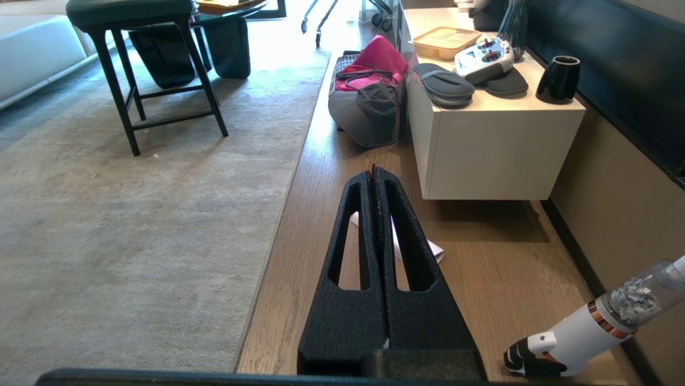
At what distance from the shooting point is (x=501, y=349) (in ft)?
2.610

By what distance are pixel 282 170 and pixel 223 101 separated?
0.805 m

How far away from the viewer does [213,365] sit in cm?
81.8

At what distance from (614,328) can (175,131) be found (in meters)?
1.777

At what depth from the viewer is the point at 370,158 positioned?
55.92 inches

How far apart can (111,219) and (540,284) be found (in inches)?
54.93

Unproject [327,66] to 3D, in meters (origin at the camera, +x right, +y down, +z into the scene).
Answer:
(-0.094, -0.818, 2.271)

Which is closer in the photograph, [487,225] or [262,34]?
[487,225]

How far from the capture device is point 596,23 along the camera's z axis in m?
0.886

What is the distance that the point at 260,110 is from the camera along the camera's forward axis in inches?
72.40

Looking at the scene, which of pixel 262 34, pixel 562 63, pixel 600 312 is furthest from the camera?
pixel 262 34

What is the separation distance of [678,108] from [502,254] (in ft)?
1.739

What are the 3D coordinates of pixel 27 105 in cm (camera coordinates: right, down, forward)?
(-182.7, -50.1, 200.7)

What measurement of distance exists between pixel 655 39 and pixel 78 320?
1.518 metres

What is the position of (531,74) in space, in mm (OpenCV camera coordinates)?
(584, -360, 1053)

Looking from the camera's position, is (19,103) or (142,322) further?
(19,103)

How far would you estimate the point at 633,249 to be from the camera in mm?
768

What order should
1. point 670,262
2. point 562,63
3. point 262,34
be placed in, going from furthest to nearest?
1. point 262,34
2. point 562,63
3. point 670,262

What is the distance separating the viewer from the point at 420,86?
1101 millimetres

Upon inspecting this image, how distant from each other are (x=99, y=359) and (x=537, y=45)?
1598 mm

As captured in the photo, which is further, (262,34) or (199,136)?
(262,34)

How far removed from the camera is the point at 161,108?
1.910 m

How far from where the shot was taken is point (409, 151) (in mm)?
1476
